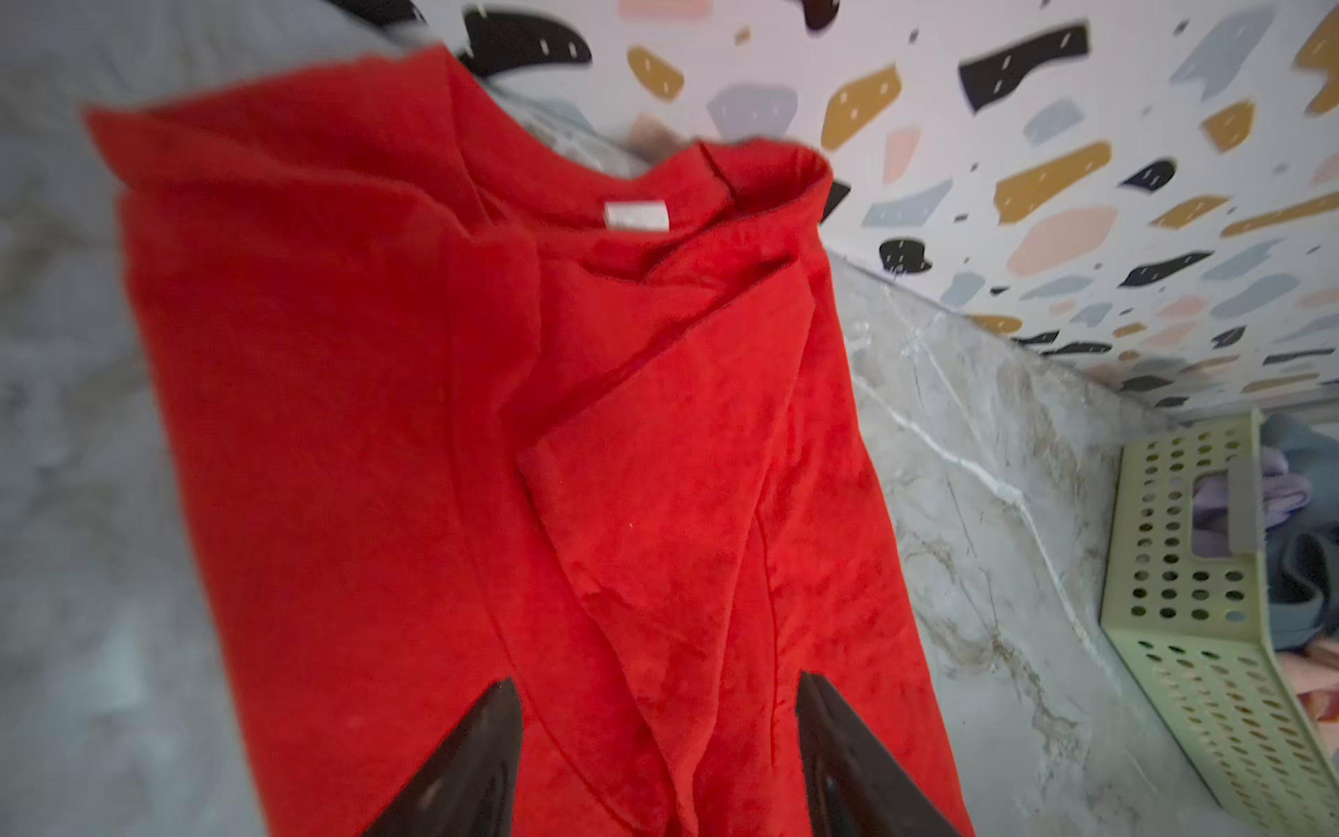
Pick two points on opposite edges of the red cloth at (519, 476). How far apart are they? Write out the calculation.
Actual size ≈ 24.8 cm
Opposite edges: (195, 546), (853, 404)
Size in the image = √((853 - 195)² + (546 - 404)²) = 673 px
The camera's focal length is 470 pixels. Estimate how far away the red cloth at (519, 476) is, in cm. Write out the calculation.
Distance = focal length × actual size / size in the image = 470 × 24.8 / 673 = 17.3 cm
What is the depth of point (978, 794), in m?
0.252
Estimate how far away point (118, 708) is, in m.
0.107
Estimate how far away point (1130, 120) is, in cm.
22.0
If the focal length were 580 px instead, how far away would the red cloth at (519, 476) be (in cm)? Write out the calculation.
Distance = focal length × actual size / size in the image = 580 × 24.8 / 673 = 21.4 cm
